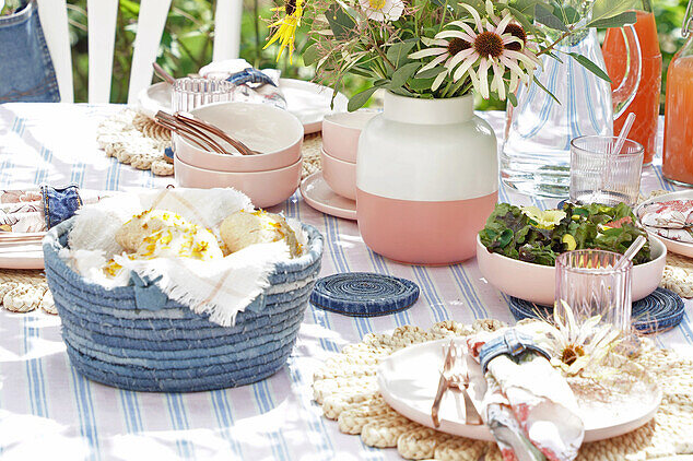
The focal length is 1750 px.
How long is the dinner plate at (423, 381) in actual size? Use a full sentence.

The real-world length of the dinner plate at (423, 381) comes to approximately 0.8 feet.

how far is the napkin at (171, 270) from the woven jute placemat at (410, 439) in real life
Use a full sentence.

The straight-line distance between the woven jute placemat at (410, 439) and the napkin at (171, 270) is 0.9 feet.

Need the farther of the clear glass carafe and the dinner plate at (423, 381) from the camera. Use a full sentence.

When the clear glass carafe and the dinner plate at (423, 381) are compared by camera distance, the farther is the clear glass carafe.

Estimate the distance from the camera to the woven jute placemat at (410, 439). Use a full sentence.

The image puts the woven jute placemat at (410, 439) at a depth of 5.2 feet.

Could you tell me how far apart the woven blue basket at (174, 329) and the dinner plate at (423, 381) really are? Use a full sentence.

distance from the woven blue basket at (174, 329) to the dinner plate at (423, 381) is roughly 0.8 feet

